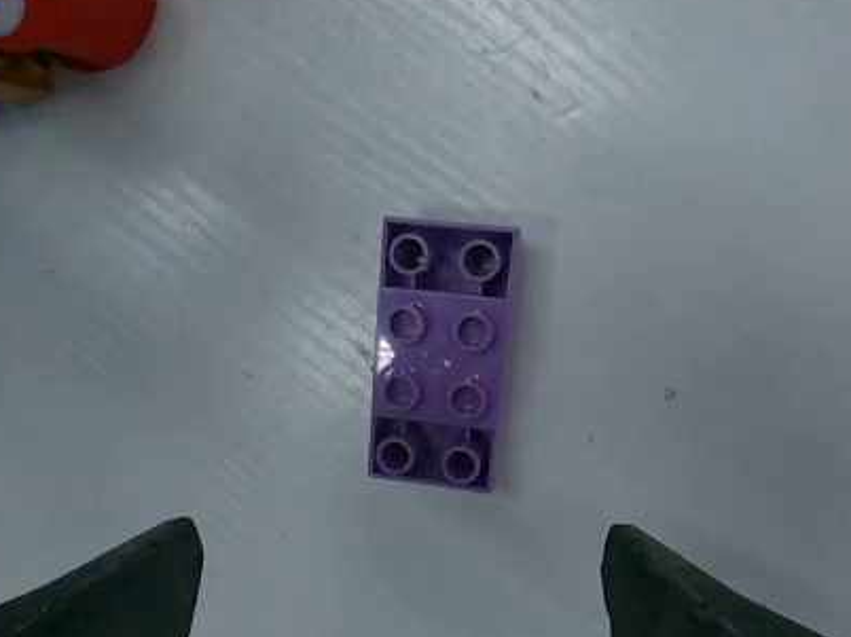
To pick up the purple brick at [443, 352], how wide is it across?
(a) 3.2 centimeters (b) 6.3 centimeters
a
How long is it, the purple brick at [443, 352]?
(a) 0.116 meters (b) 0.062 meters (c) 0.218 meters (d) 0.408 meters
b
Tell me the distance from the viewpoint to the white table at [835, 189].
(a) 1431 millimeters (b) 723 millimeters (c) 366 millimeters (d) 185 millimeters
d
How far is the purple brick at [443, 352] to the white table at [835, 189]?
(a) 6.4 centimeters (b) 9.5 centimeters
b
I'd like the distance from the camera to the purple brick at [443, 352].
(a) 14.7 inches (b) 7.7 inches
b
